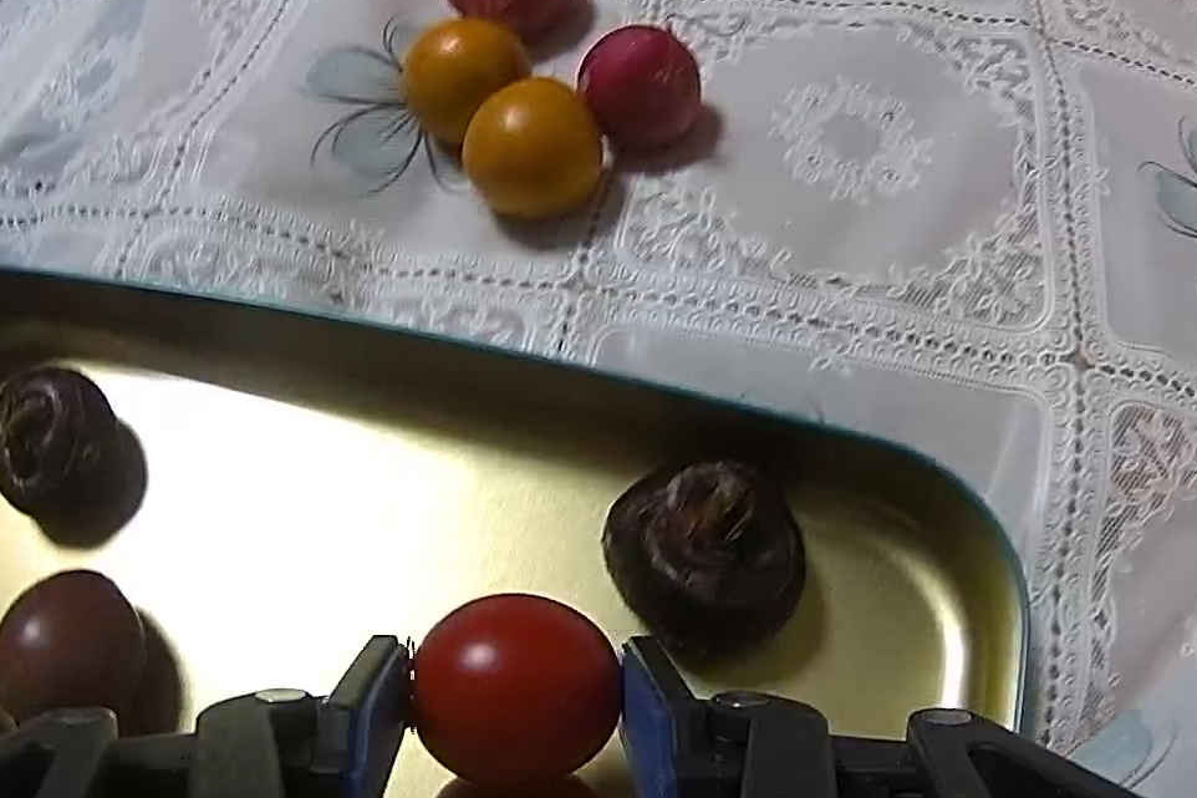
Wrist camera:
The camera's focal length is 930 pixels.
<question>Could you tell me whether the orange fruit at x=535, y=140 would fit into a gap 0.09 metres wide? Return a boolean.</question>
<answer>True</answer>
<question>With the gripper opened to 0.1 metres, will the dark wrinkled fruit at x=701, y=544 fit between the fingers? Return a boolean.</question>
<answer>True</answer>
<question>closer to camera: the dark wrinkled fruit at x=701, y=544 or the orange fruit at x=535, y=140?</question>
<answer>dark wrinkled fruit</answer>
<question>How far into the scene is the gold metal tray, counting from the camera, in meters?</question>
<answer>0.235</answer>
